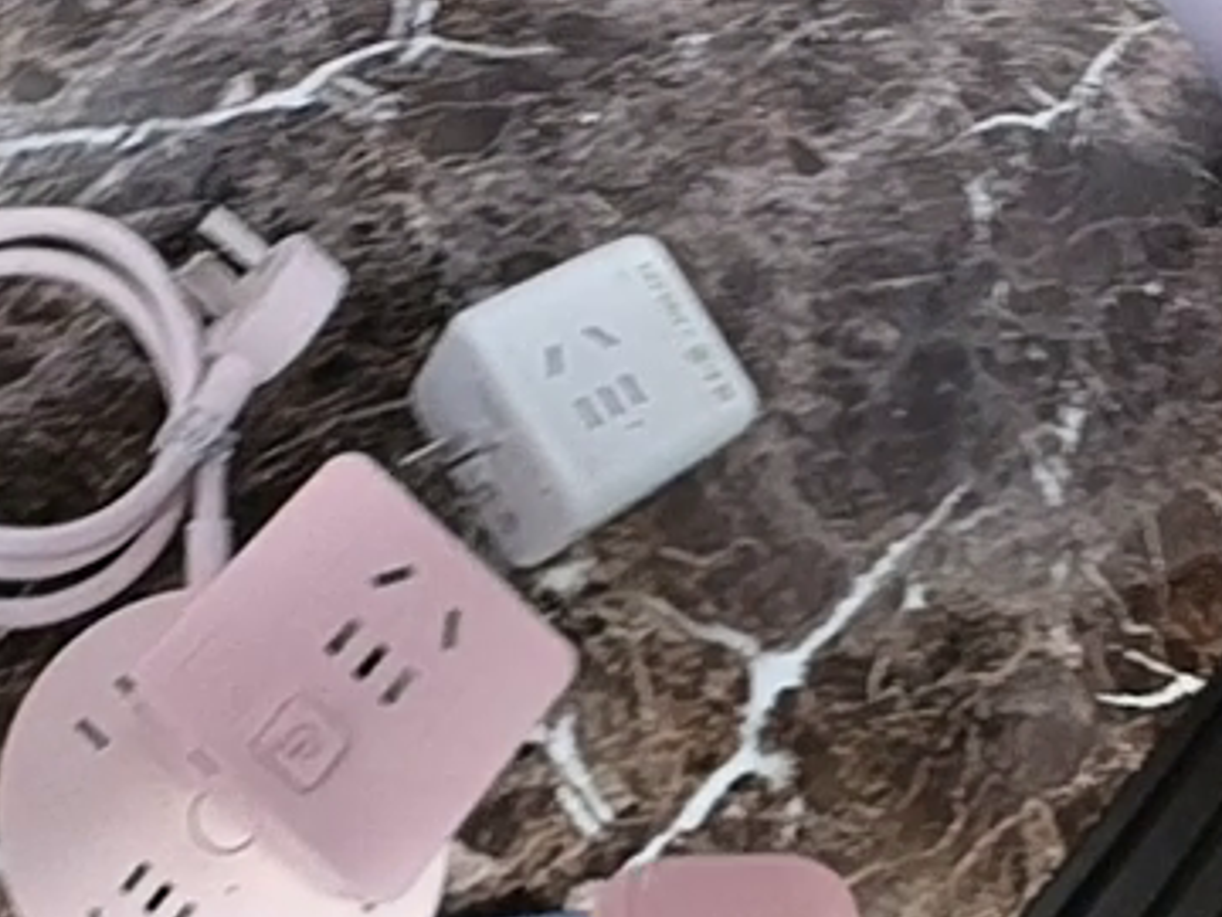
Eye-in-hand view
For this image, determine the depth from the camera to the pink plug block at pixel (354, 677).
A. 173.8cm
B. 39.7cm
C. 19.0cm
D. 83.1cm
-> C. 19.0cm
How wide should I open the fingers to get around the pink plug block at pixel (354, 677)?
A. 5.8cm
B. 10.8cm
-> A. 5.8cm
